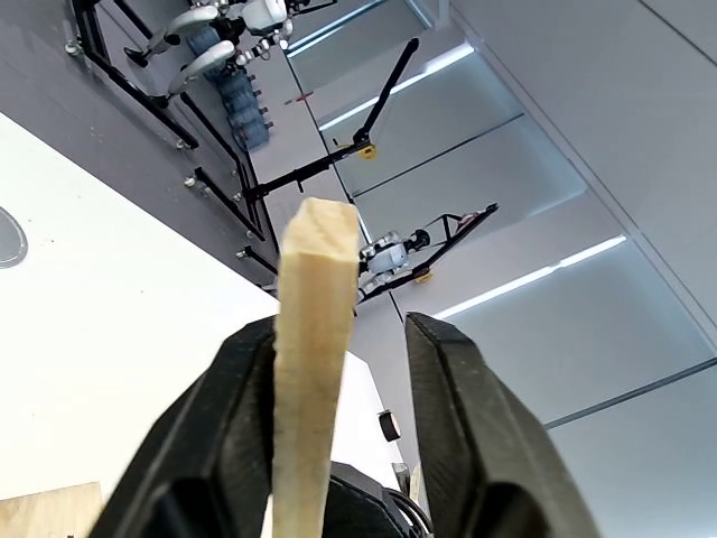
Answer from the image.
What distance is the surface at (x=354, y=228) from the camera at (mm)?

71

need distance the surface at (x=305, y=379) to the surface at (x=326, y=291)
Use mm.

19

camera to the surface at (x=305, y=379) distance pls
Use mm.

67

